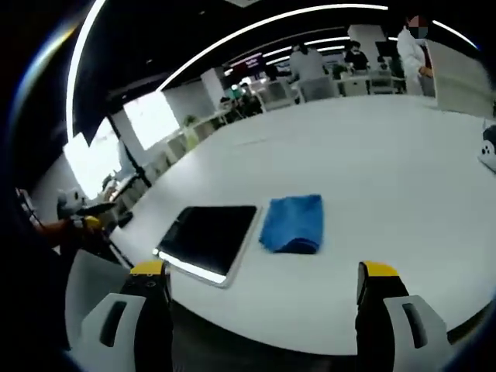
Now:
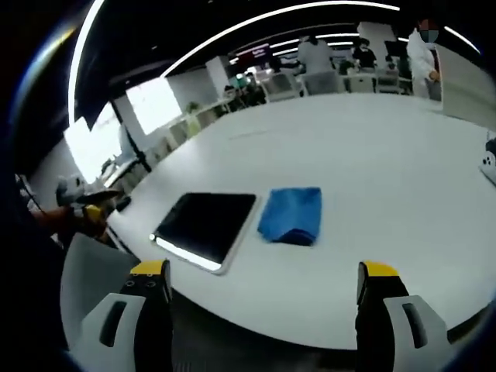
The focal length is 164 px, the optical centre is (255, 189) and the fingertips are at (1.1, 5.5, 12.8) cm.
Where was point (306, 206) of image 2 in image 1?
[308, 214]
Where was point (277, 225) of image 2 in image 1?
[278, 235]
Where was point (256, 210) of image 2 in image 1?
[258, 221]
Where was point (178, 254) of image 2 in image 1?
[182, 268]
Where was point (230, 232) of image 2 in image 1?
[233, 245]
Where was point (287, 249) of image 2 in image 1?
[290, 259]
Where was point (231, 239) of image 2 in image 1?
[234, 252]
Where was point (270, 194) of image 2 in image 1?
[270, 204]
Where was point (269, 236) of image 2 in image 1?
[271, 247]
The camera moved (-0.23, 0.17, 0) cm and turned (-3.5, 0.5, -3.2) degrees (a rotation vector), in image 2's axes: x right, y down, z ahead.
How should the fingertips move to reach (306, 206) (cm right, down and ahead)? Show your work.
Same point in image 1: (308, 214)
Lens distortion: small
Corrected for the turn = (308, 214) rotated by (3.5, -0.5, 3.2) degrees = (305, 207)
Shift in x = 305 - 306 = -1 px, too small to triangulate
Depth by eye ≈ 23.2 cm
Right of the camera ≈ 7.5 cm
Down from the camera ≈ 2.5 cm
From the fingertips = (right, down, depth) - fingertips = (7.5, 2.5, 23.2) - (1.1, 5.5, 12.8) = (6.4, -3.0, 10.4) cm
If I closed now, would that point be between the fingertips? no
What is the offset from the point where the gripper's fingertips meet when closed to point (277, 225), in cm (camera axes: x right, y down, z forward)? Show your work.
Same point in image 1: (278, 235)
Lens distortion: small
Corrected for the turn = (278, 235) rotated by (3.5, -0.5, 3.2) degrees = (274, 225)
Shift in x = 274 - 277 = -3 px, too small to triangulate
Depth by eye ≈ 22.7 cm
Right of the camera = (x - centre x) · depth / focal length = (277 - 255) · 22.7 / 164 = 3.0 cm
Down from the camera = (y - centre y) · depth / focal length = (225 - 189) · 22.7 / 164 = 5.0 cm
From the fingertips = (right, down, depth) - fingertips = (3.0, 5.0, 22.7) - (1.1, 5.5, 12.8) = (1.9, -0.5, 9.9) cm
If I closed now, would that point be between the fingertips? no
